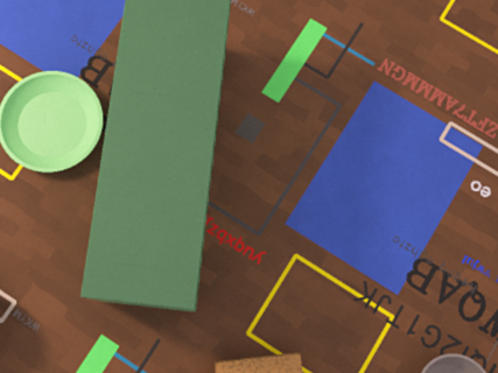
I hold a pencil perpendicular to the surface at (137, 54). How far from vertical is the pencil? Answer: About 0 degrees.
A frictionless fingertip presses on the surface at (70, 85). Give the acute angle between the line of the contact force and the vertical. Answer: About 40 degrees.
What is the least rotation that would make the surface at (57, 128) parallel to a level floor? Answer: About 0 degrees.
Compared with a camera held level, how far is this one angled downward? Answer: About 78 degrees.
